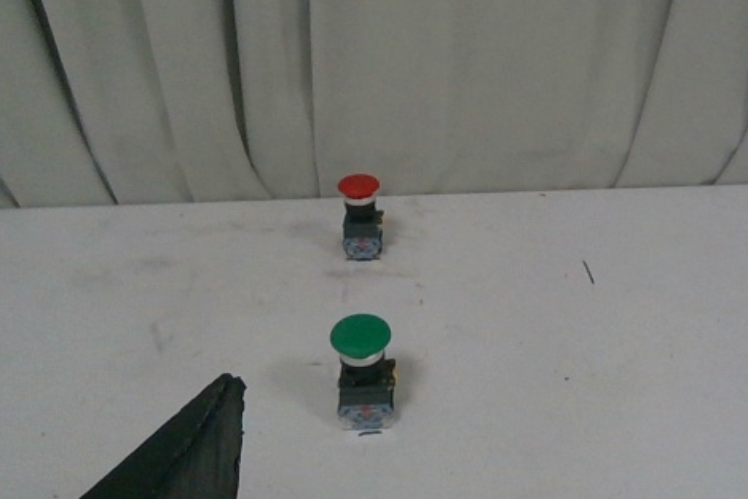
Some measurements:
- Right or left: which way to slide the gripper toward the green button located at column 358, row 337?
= left
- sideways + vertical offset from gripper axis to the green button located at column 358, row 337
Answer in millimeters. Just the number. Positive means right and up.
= (-51, -187)
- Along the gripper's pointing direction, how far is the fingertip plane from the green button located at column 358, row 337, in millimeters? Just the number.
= 238
